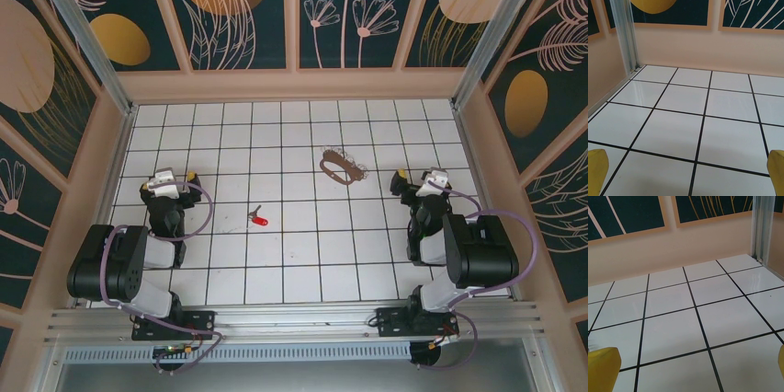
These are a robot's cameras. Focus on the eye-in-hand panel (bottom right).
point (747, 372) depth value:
18.7 centimetres
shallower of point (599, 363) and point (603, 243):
point (599, 363)
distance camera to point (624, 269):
48.4 centimetres
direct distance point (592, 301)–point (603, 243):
16.4 centimetres
